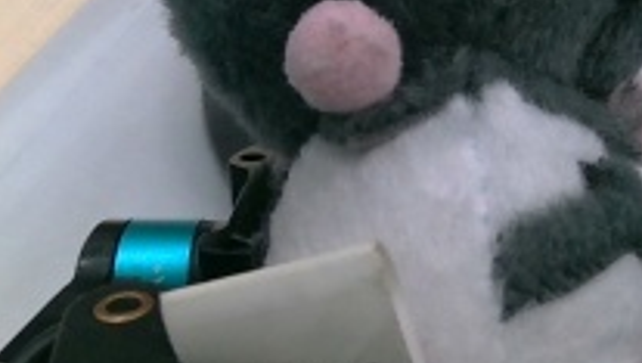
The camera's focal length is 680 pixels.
what is distance of point (144,203) to the camera
No need to be exact. Spell it out.
=> two hundred eighty-four millimetres
What depth would a depth sensor at the camera report for point (128,134)? No need to be exact. Spell it out.
=> two hundred ninety-two millimetres
Could you figure out which of point (190,113) and point (147,252) is farther away?
=> point (190,113)
Is distance camera to point (13,259) smaller than 360 millimetres? Yes or no?
=> yes
Please estimate how far point (144,203) lies from point (184,69). No need to be exact. Spell it out.
=> sixty-three millimetres
I'd like the distance from the camera to point (184,69). No need to be exact. Spell it out.
=> three hundred two millimetres
What depth does the camera see point (82,91) at? No need to be exact. Spell it out.
=> two hundred ninety-seven millimetres
